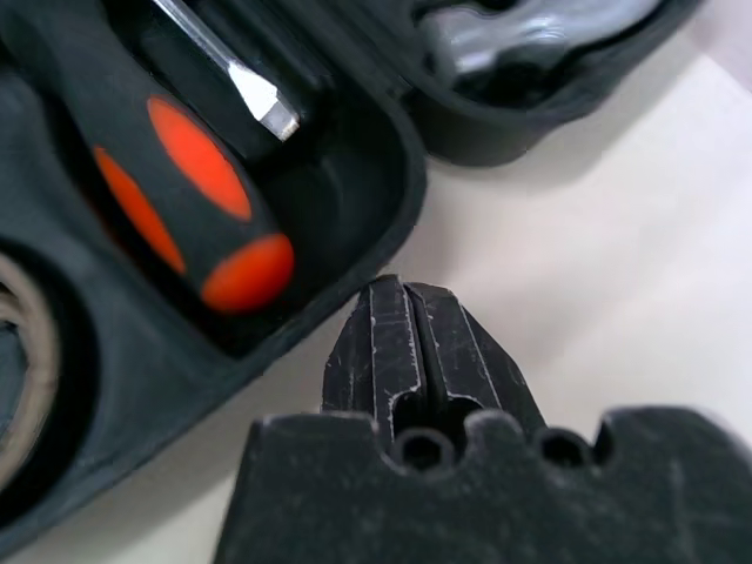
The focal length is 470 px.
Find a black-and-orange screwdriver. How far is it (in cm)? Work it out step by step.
Pixel: (179, 185)
Opposite edges: (103, 175), (188, 110)
Apparent size = √((188 − 103)² + (175 − 110)²) = 107 px
Real size ≈ 2.3 cm
Distance = focal length × real size ÷ apparent size = 470 × 2.3 ÷ 107 = 10.1 cm
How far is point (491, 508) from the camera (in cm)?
5.1
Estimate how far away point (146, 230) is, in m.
0.100
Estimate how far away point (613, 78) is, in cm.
12.4
